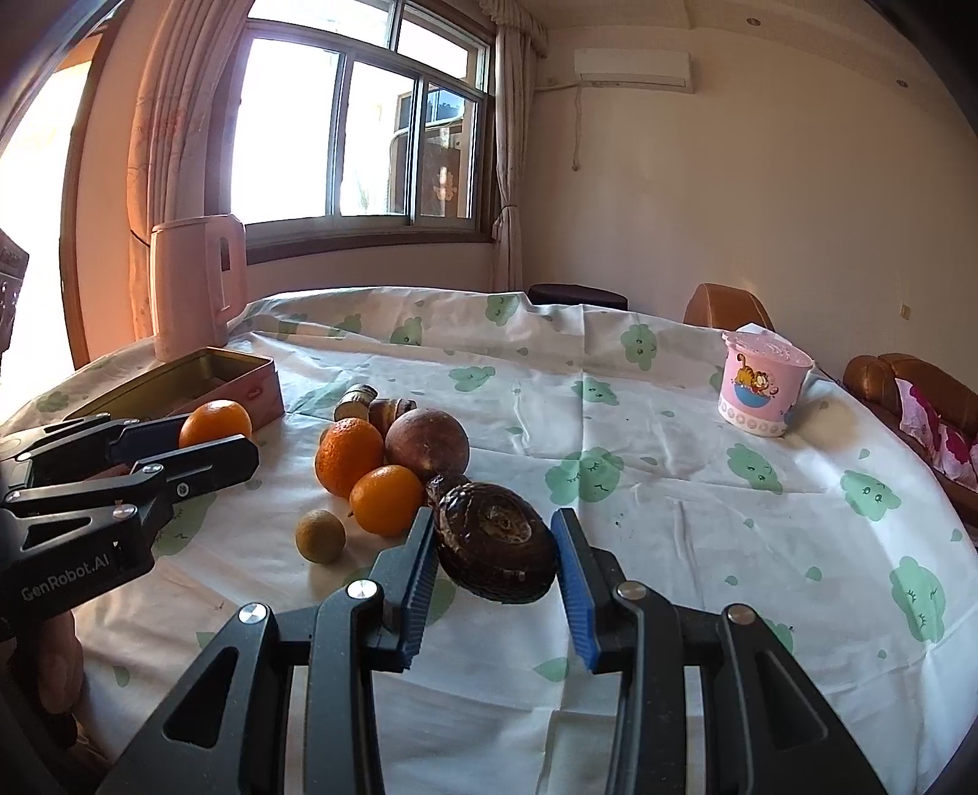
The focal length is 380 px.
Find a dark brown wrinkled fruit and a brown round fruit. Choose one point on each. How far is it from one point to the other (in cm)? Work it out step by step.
Dark brown wrinkled fruit: pixel (497, 548), depth ≈ 9.7 cm
Brown round fruit: pixel (426, 440), depth ≈ 19.9 cm
Gap in the image plane ≈ 4.4 cm
Depth gap = 19.9 − 9.7 = 10.2 cm
Total distance = √(gap in the image plane² + depth gap²) = √(4.4² + 10.2²) = 11.1 cm
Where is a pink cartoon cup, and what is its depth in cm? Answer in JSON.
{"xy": [765, 371], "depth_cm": 27.8}
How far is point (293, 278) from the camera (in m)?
1.231
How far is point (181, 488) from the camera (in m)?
0.093
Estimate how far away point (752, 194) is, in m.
1.584
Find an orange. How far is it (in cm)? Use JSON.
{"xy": [385, 498], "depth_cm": 17.4}
